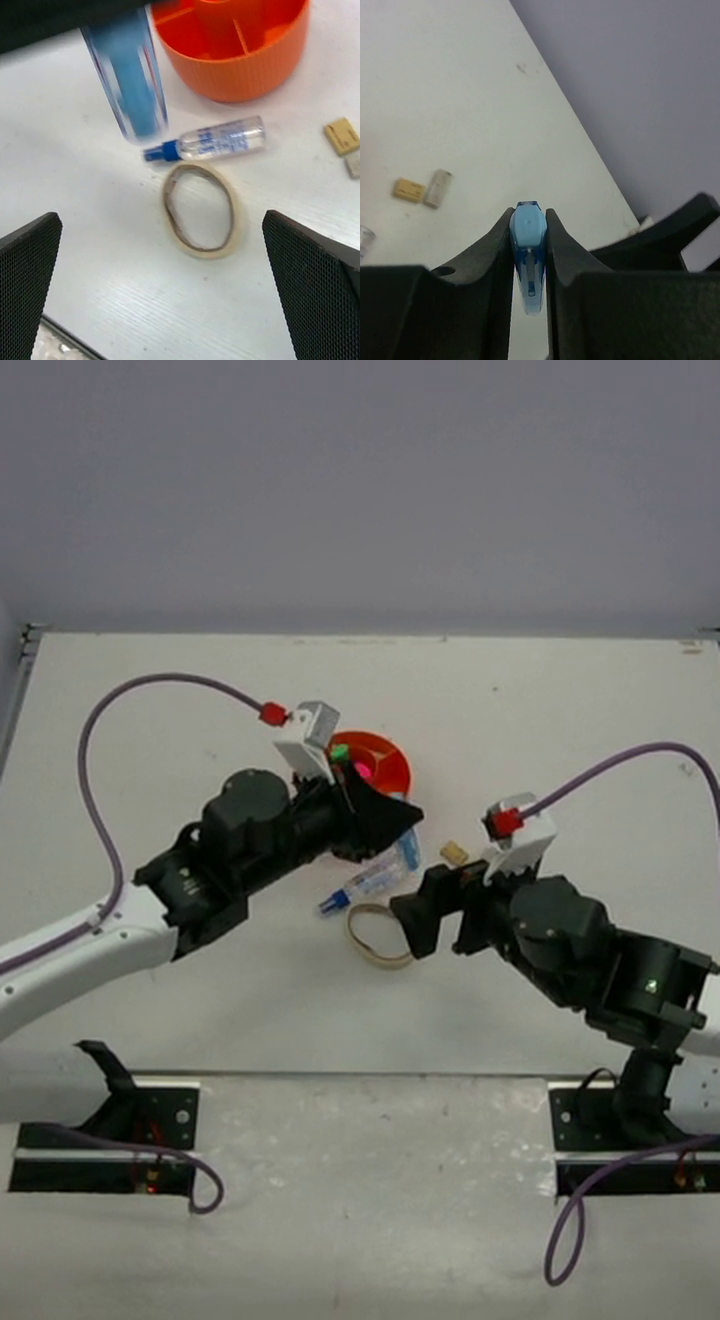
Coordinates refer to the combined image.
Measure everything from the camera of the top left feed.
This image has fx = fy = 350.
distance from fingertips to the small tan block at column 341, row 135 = 251 mm.
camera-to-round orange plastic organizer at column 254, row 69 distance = 312 mm.
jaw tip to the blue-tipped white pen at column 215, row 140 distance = 219 mm.
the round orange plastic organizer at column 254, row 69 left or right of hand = Right.
